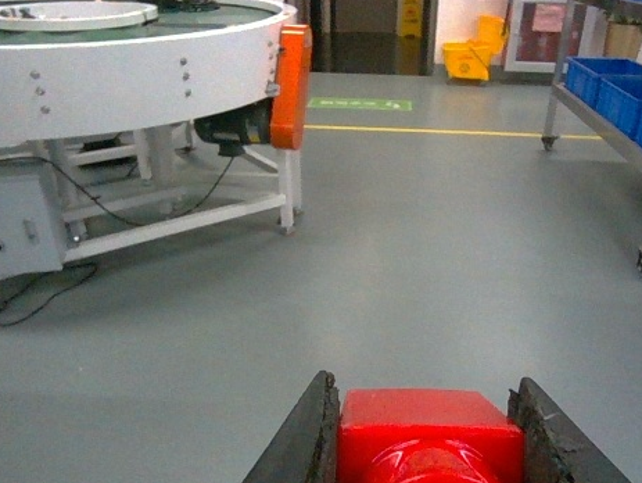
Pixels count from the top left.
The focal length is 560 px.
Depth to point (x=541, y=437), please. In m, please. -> 0.08 m from the camera.
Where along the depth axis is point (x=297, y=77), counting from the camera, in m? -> Point (x=297, y=77) sits about 2.04 m away.
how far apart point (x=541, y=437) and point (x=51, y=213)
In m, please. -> The distance is about 1.95 m.
